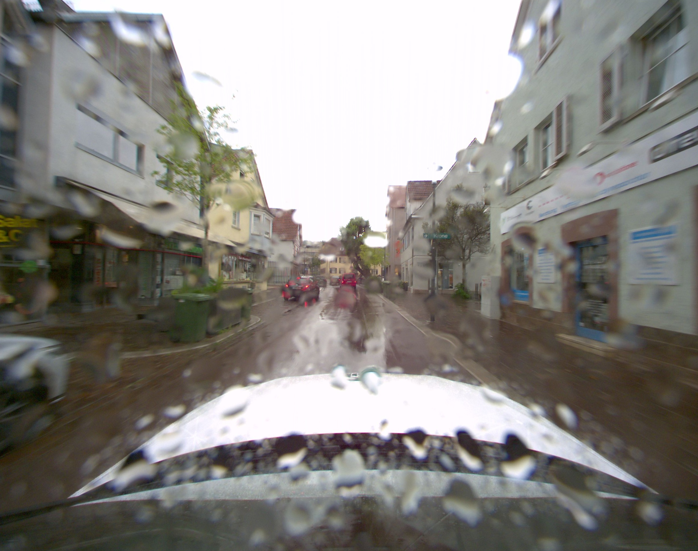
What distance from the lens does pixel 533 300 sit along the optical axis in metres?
7.08

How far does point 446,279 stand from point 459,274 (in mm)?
3393

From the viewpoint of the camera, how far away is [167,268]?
11.5m

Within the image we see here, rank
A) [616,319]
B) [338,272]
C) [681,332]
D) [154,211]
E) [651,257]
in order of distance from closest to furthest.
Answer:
1. [681,332]
2. [651,257]
3. [616,319]
4. [154,211]
5. [338,272]

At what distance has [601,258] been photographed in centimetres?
518

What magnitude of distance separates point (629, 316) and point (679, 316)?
722mm

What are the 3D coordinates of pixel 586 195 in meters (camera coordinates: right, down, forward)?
(4.73, -1.58, 5.31)

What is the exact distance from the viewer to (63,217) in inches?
325

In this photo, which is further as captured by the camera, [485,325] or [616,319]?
[485,325]

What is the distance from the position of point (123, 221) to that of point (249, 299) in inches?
197

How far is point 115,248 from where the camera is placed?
9.71m

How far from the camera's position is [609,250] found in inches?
189

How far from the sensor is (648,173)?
4107 millimetres

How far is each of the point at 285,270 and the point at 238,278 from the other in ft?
52.5

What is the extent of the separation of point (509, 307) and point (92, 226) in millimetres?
13870

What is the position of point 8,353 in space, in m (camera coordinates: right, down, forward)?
(-3.04, 0.69, 2.30)

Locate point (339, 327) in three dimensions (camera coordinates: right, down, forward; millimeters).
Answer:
(-411, 1534, 7600)

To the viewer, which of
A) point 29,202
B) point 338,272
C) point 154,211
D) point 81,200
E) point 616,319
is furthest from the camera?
point 338,272

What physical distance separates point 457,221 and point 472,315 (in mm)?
9877

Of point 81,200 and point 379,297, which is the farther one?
point 379,297

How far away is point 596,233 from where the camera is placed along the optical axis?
5097 mm

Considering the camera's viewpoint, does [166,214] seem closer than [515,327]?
No

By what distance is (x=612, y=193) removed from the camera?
4.74 metres
